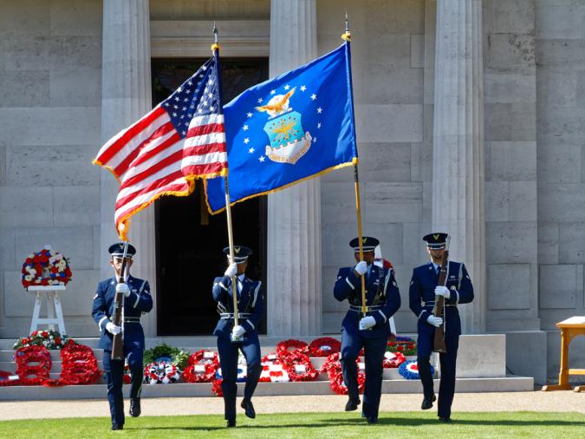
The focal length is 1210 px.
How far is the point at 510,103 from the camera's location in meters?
25.8

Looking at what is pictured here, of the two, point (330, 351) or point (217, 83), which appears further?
point (330, 351)

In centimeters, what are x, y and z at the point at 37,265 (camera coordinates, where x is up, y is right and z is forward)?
(-90, -494, 2347)

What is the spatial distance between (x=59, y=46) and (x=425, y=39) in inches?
307

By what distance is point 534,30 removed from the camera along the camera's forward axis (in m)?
26.0

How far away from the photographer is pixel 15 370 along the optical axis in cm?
2237

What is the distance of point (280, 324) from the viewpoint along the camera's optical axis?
77.2 ft

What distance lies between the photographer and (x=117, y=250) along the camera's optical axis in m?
16.5

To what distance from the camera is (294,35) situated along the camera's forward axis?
23.6 meters

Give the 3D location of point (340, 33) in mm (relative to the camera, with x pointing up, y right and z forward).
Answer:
(3973, 1019, 25873)

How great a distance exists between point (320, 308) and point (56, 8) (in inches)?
336

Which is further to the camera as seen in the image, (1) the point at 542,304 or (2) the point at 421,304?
(1) the point at 542,304

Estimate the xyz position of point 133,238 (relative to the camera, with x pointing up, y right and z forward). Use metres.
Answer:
(-0.36, -3.12, 23.66)

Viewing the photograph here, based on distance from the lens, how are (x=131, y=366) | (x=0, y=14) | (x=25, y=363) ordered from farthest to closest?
(x=0, y=14)
(x=25, y=363)
(x=131, y=366)

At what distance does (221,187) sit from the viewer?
16612mm

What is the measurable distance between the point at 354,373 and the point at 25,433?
14.7ft

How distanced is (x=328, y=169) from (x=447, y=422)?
148 inches

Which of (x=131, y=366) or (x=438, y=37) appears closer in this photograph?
(x=131, y=366)

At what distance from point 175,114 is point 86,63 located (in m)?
9.60

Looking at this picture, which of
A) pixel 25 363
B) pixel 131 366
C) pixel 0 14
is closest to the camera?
pixel 131 366

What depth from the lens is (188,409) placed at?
62.6ft

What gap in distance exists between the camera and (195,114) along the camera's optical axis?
16.6 m

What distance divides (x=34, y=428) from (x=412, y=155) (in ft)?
39.1
